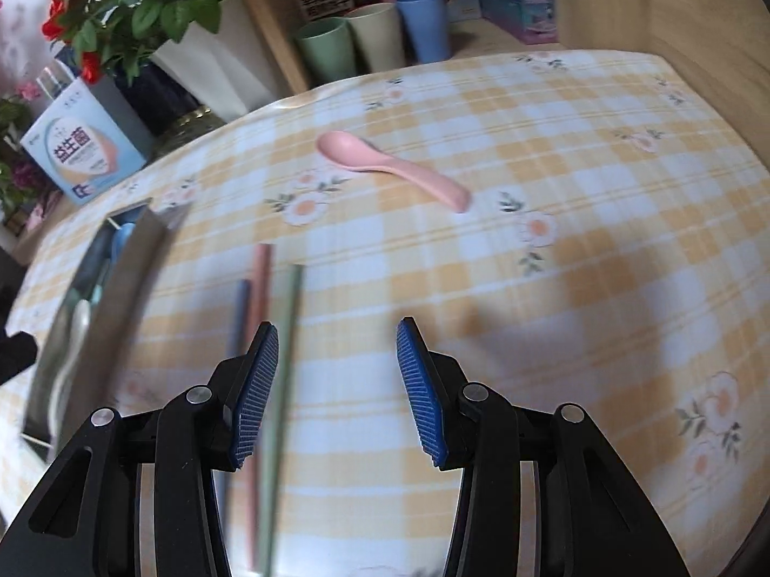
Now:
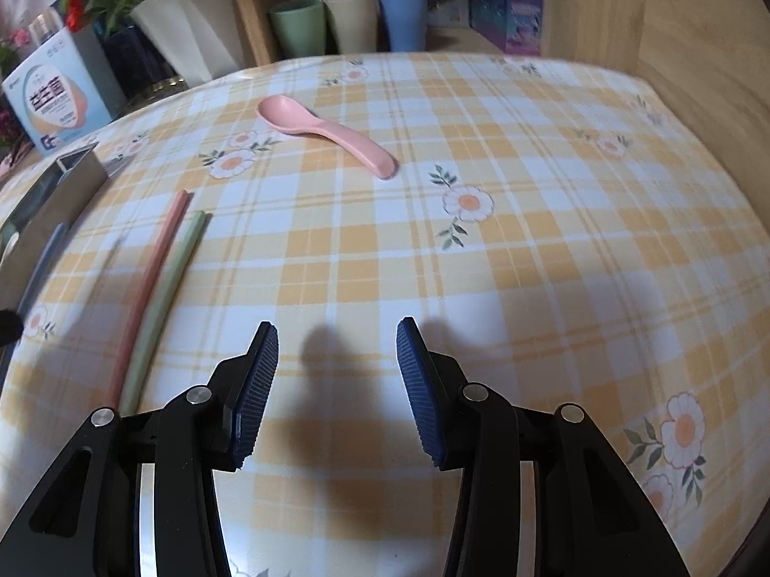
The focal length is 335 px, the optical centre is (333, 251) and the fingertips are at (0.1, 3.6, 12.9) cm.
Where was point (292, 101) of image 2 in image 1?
[350, 137]
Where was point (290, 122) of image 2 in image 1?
[356, 160]
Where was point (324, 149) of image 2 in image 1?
[395, 185]
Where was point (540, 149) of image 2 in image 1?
[586, 161]
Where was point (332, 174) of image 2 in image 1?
[410, 213]
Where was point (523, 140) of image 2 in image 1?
[571, 152]
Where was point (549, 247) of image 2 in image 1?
[608, 262]
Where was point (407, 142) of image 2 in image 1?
[470, 169]
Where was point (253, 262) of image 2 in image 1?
[361, 311]
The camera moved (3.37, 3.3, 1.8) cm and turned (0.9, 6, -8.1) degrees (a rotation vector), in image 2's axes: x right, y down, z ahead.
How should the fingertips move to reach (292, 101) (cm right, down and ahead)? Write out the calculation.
Same point in image 1: (350, 137)
Lens distortion: too large to triangulate
Depth ≈ 26.8 cm
Right of the camera ≈ -3.6 cm
Down from the camera ≈ -13.0 cm
From the fingertips = (right, down, depth) - fingertips = (-3.6, -13.0, 26.8) - (0.1, 3.6, 12.9) = (-3.7, -16.6, 13.9) cm
Between the fingers? no
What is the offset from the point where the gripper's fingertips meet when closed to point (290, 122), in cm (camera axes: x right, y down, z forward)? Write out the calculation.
Same point in image 1: (356, 160)
Lens distortion: too large to triangulate
Depth ≈ 25.8 cm
Right of the camera ≈ -3.5 cm
Down from the camera ≈ -10.6 cm
From the fingertips = (right, down, depth) - fingertips = (-3.5, -10.6, 25.8) - (0.1, 3.6, 12.9) = (-3.6, -14.2, 12.9) cm
Between the fingers? no
